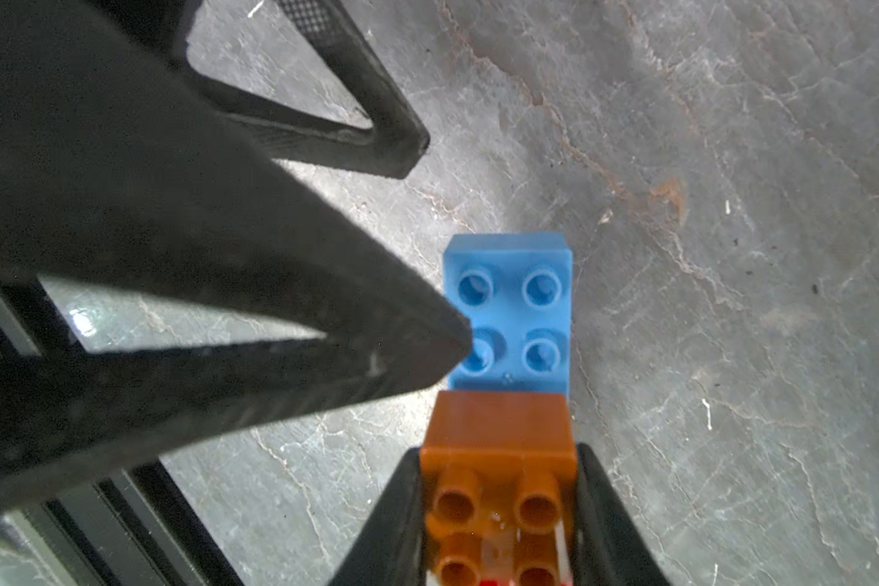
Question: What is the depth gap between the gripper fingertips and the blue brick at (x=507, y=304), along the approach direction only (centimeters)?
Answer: 2 centimeters

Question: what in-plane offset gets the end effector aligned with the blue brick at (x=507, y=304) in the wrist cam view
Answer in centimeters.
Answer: 0 centimeters to the right, 3 centimeters up

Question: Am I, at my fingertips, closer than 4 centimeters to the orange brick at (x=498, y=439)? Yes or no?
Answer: yes

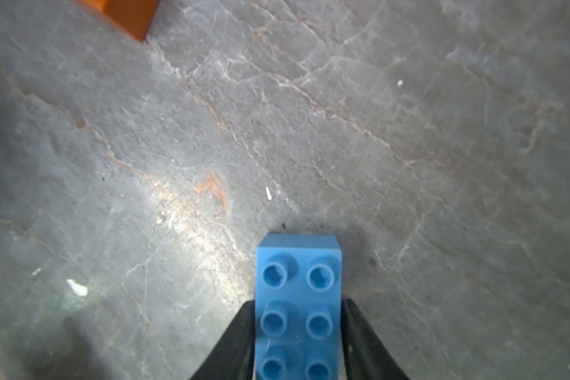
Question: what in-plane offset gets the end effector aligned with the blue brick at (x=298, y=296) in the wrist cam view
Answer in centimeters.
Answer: 0 centimeters to the left, 2 centimeters up

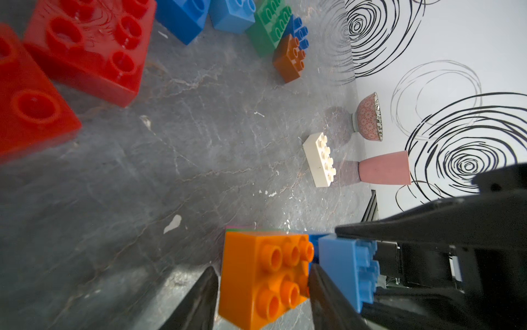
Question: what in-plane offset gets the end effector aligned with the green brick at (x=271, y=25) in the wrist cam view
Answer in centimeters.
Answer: 1 centimeter to the right, 12 centimeters up

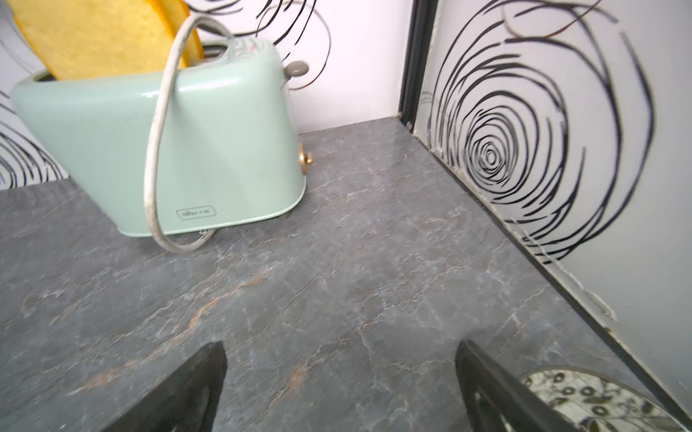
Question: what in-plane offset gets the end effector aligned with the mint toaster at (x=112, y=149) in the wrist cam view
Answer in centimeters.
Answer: 20 centimeters to the left, 4 centimeters up

